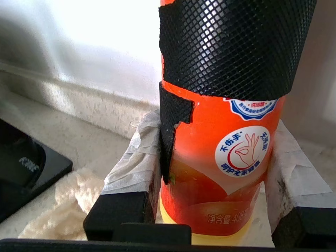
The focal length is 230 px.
### Would you say the spot at (3, 206) or the spot at (128, 164) is farther from the camera?
the spot at (3, 206)

### From the spot at (134, 42), how far is the spot at (24, 73)?
roughly 9.9 inches

### Depth to the spot at (134, 42), please.
roughly 7.9 inches

### which one is more distant the spot at (3, 101) or the spot at (129, 95)
the spot at (3, 101)

### From where this photo was taken, how far away is the spot at (178, 164)?
roughly 4.1 inches

### Depth reading at the spot at (24, 73)?
roughly 14.4 inches

